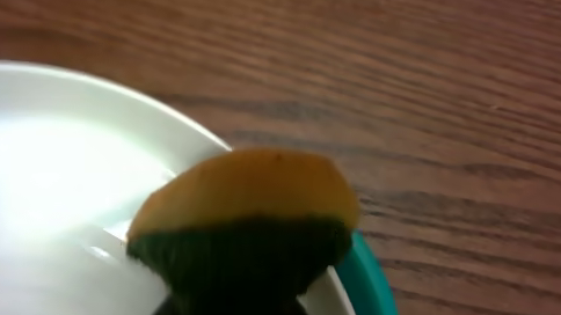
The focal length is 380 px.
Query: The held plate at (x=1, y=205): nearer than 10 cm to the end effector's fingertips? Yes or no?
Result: Yes
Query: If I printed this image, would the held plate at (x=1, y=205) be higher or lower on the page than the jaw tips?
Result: Higher
